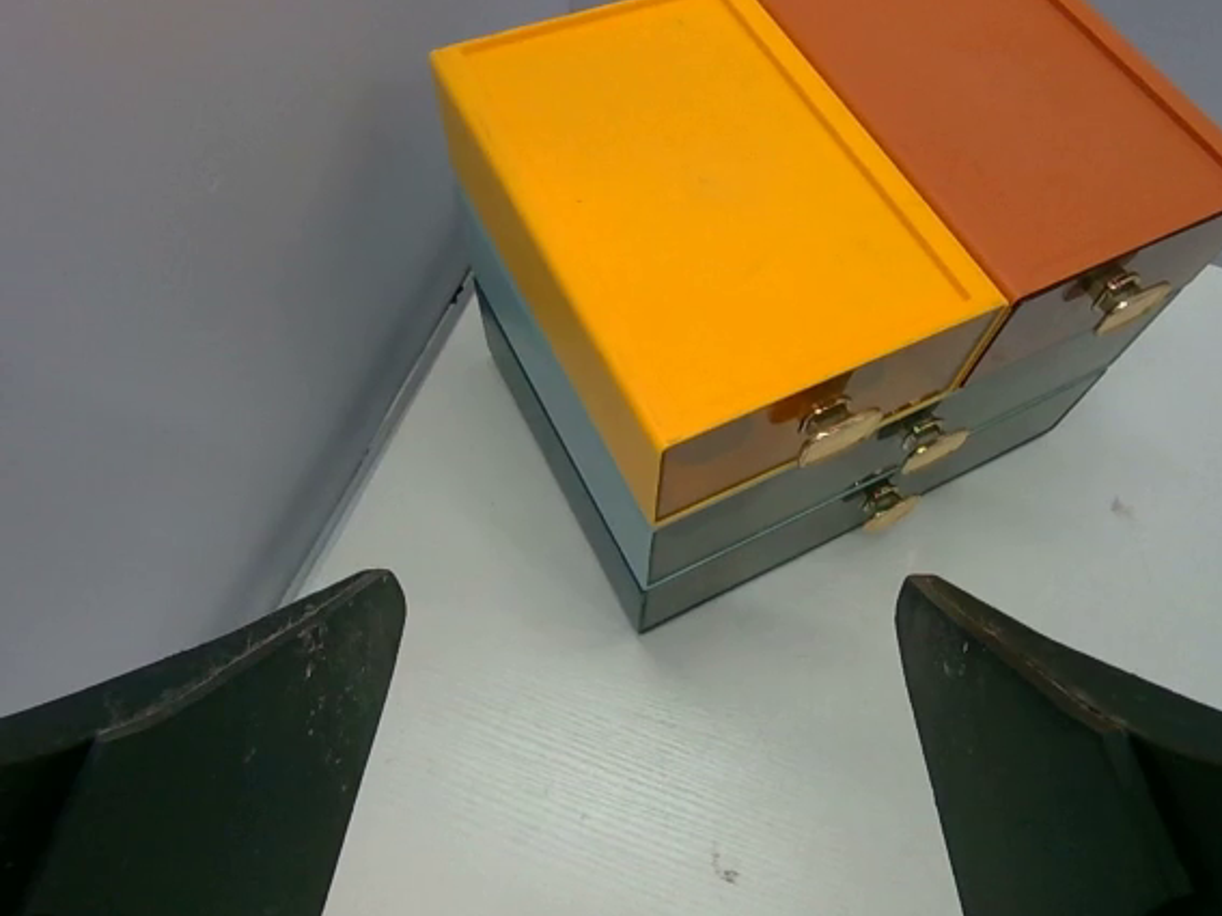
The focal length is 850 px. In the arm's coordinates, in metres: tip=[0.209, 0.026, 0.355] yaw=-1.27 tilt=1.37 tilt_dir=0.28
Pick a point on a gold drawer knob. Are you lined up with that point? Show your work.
Gold drawer knob: pixel (830, 425)
Spot straight below the gripper: (624, 823)
Offset right in the image ≈ 0.076 m
Offset up in the image ≈ 0.129 m
Image right, in the arm's axes = (cos(yaw), sin(yaw)) = (cos(-1.27), sin(-1.27)) = (0.296, -0.955)
Image up, in the arm's axes = (-sin(yaw), cos(yaw)) = (0.955, 0.296)
Move = offset right × image right + offset up × image up = 0.076 × (0.296, -0.955) + 0.129 × (0.955, 0.296) = (0.146, -0.034) m
Goal = tip + move = (0.209, 0.026) + (0.146, -0.034) = (0.355, -0.008) m
Distance to move = √(0.146² + (-0.034)²) = 0.150 m
Lined up (within 0.02 m)? 0.150 ≥ 0.02, so no
